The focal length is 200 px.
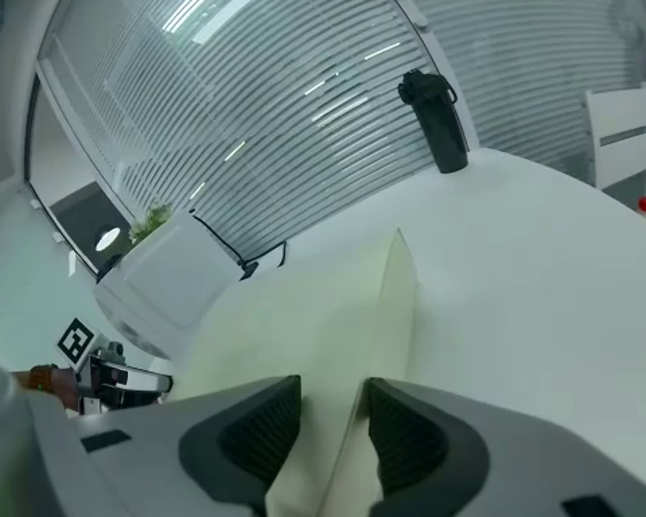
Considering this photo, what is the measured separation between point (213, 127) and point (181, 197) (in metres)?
0.263

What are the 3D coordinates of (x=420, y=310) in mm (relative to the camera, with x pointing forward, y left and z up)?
(181, -95, -49)

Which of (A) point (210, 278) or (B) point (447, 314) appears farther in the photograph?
(A) point (210, 278)

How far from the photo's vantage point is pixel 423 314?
176 millimetres

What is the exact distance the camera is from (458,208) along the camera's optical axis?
10.36 inches

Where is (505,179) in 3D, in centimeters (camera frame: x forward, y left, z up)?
(24.3, -28.0, 13.2)

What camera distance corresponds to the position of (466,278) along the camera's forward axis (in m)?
0.174

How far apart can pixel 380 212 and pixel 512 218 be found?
0.241m

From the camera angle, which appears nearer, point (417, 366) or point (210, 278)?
point (417, 366)

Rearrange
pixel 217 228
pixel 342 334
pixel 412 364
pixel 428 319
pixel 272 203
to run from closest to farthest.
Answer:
1. pixel 342 334
2. pixel 412 364
3. pixel 428 319
4. pixel 272 203
5. pixel 217 228

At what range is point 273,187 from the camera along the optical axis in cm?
55.4

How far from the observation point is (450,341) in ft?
0.460

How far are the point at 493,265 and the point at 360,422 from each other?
186 millimetres

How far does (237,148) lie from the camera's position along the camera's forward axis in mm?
511

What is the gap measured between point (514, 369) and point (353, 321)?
122mm

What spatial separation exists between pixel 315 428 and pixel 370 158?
0.526 meters

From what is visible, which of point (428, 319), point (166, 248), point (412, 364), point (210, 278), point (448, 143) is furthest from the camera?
point (210, 278)

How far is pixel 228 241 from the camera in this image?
673 millimetres

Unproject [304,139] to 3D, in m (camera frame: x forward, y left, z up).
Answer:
(0.478, 0.047, 0.297)

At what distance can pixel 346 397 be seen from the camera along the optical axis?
0.098m

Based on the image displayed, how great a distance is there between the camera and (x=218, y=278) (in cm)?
49.8

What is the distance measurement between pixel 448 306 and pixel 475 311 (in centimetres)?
2.5

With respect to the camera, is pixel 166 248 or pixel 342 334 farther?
pixel 166 248
